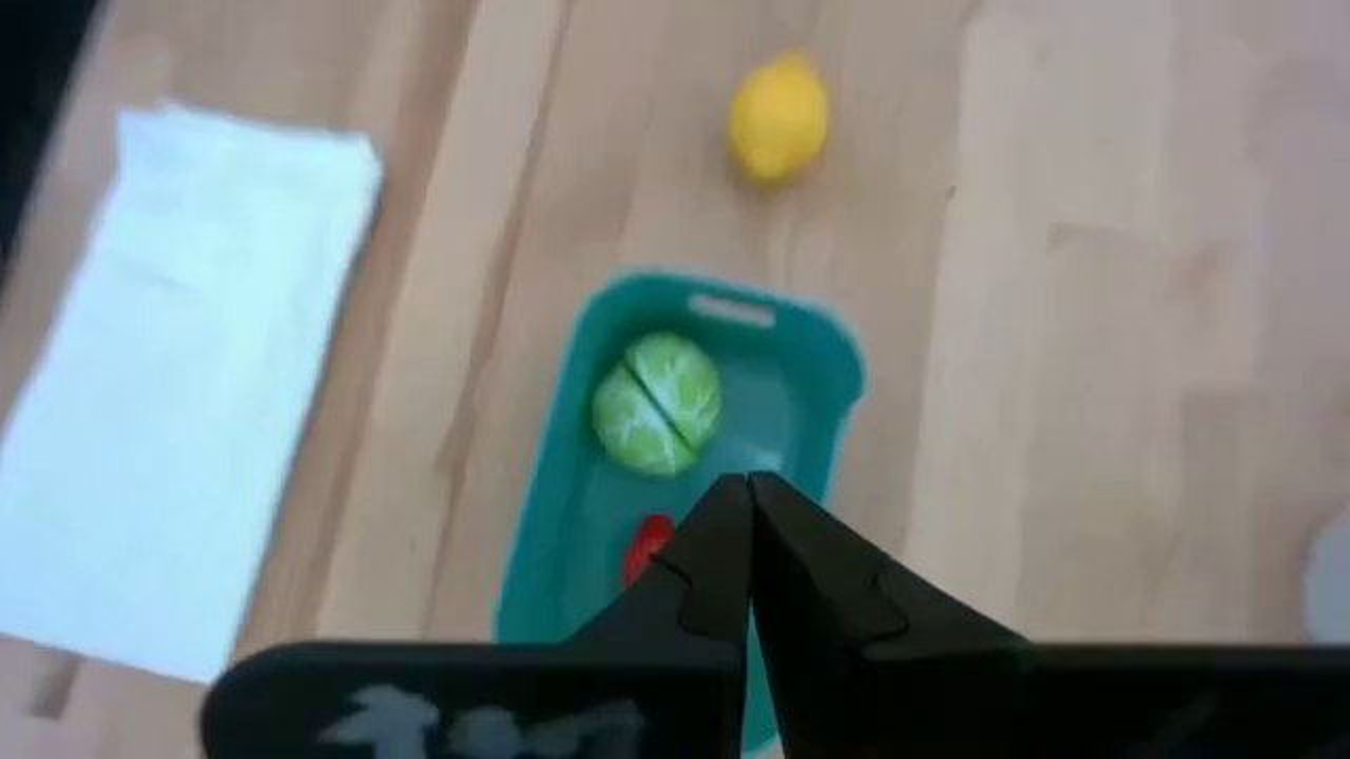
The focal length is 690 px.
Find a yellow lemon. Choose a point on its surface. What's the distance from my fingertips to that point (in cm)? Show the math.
Where the fingertips would meet: pixel (744, 498), depth: about 10.9 cm
Yellow lemon: pixel (781, 106), depth: about 27.9 cm
Ahead = object depth - fingertip depth = 27.9 - 10.9 = 17.0 cm
Right of the fingertips: about 3.2 cm
Down from the fingertips: about -13.1 cm
Straight-line distance = sqrt(ahead^2 + right^2 + down^2) = sqrt(17.0^2 + 3.2^2 + (-13.1)^2) = 21.7 cm
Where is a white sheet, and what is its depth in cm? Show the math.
Position in the image: (157, 420)
Edges: (84, 651), (250, 125)
Apparent size = sqrt((250 - 84)^2 + (651 - 125)^2) = 552 px
Actual size: about 23.7 cm
Depth = focal length * actual size / apparent size = 690 * 23.7 / 552 = 29.6 cm
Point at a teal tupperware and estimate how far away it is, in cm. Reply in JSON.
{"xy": [781, 348], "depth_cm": 27.4}
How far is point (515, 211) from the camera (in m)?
0.31
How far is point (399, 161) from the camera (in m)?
0.32
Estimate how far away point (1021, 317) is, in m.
0.30
